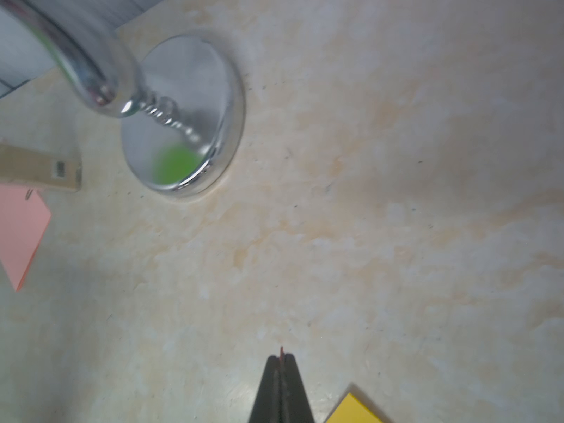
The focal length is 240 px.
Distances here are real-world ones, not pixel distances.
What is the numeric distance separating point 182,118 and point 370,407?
0.271 metres

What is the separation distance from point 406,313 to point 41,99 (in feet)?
1.799

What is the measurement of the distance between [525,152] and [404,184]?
66mm

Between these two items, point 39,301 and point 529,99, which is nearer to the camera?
point 529,99

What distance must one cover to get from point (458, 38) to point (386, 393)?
0.231 meters

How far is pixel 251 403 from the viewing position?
7.91 inches

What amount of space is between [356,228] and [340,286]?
43 millimetres

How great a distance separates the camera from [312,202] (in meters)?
0.194

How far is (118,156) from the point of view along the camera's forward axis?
293mm

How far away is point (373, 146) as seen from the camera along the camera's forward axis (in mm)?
179

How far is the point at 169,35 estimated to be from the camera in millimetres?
270

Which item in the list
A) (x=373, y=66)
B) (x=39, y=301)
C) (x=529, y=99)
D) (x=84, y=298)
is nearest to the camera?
(x=529, y=99)

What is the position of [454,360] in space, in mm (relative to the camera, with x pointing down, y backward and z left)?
(90, -148, -111)

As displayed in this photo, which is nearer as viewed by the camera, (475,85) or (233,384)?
(475,85)

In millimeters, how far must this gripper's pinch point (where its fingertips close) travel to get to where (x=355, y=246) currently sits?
106

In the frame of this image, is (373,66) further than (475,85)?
Yes

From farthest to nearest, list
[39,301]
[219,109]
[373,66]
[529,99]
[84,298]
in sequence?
[39,301] > [84,298] > [219,109] > [373,66] > [529,99]

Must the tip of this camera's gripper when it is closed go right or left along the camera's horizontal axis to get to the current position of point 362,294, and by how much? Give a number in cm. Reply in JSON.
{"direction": "right", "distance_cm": 5.9}

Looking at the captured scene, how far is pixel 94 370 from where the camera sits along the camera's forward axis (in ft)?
0.941

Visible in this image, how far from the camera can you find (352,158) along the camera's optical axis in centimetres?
18.4

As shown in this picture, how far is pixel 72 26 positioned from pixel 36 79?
0.376 meters

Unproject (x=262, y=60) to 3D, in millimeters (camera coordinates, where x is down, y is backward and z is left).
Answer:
(-126, -221, 18)

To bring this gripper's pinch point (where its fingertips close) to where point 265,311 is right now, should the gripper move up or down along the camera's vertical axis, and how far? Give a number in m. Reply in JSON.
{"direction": "down", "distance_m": 0.026}

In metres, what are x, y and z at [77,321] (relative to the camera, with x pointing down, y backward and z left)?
(0.135, -0.306, 0.270)

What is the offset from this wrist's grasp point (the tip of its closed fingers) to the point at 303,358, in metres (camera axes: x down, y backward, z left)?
(0.055, -0.094, -0.016)

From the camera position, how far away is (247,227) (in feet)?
0.707

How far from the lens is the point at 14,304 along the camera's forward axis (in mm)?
373
